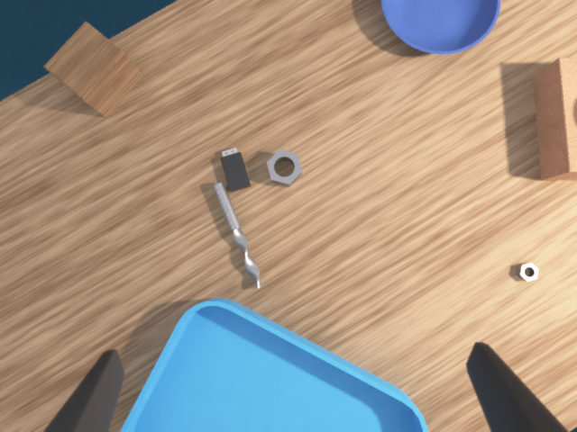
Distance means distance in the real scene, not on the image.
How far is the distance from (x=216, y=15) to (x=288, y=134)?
0.157 meters

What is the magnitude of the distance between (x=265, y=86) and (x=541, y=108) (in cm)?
28.5

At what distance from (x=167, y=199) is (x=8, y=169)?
0.569 ft

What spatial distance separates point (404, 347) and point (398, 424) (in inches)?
2.81

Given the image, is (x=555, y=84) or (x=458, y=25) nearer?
(x=555, y=84)

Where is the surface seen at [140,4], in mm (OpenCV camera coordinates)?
(-550, -784, 1446)

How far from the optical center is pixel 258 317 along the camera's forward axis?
37.3cm

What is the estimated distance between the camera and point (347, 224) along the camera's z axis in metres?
0.400

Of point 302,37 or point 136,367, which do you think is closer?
point 136,367

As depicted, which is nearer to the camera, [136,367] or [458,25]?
[136,367]

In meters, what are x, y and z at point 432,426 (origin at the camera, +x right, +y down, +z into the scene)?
(0.139, 0.203, 0.376)

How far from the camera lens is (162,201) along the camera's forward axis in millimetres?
406

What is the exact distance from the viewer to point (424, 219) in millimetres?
399

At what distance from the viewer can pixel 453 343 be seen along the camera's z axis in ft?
1.262

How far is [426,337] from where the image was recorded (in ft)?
1.265

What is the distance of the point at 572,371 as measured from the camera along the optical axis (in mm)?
380

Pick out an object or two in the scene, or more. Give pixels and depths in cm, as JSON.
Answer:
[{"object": "bowl", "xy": [441, 22], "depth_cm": 41.8}, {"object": "plug", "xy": [234, 170], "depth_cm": 39.9}, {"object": "nut", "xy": [281, 157], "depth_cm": 39.5}, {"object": "block", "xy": [95, 69], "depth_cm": 37.3}]

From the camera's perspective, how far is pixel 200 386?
38.2cm
